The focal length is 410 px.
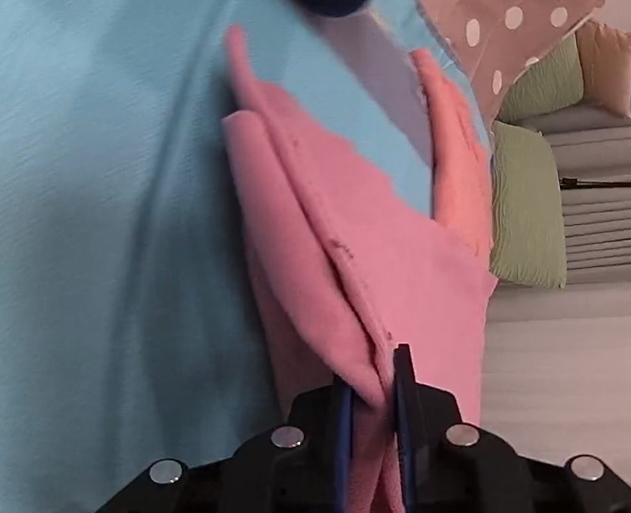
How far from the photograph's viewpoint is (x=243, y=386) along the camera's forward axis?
0.149m

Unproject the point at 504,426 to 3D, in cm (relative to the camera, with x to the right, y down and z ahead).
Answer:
(62.6, 58.5, 119.4)

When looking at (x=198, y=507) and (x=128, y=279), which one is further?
(x=128, y=279)

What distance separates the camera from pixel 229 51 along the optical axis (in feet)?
0.481

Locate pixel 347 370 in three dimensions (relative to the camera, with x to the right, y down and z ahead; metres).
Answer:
(0.008, 0.028, 0.099)

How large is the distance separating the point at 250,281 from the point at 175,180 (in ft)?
0.158

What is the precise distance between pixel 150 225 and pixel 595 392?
139.3 centimetres

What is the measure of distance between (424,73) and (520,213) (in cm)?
85.1

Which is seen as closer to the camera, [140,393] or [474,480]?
[474,480]

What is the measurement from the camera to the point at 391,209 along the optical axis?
0.837ft

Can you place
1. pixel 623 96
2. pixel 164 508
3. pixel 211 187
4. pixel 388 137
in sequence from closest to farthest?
1. pixel 164 508
2. pixel 211 187
3. pixel 388 137
4. pixel 623 96

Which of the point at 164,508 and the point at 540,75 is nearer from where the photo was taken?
the point at 164,508

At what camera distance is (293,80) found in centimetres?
18.7

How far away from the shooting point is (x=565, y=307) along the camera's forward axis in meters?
1.181

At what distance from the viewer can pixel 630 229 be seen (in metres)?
1.092

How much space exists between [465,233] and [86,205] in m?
0.343

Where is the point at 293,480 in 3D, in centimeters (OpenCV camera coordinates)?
(-0.6, 4.3, 7.0)

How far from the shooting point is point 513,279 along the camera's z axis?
1.078 metres

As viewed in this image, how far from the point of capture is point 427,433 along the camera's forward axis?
79 mm

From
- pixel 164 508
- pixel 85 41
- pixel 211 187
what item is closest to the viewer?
pixel 164 508

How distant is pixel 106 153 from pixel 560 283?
125.0 cm

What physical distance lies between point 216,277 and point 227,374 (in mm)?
35

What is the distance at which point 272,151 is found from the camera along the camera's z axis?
0.128 metres
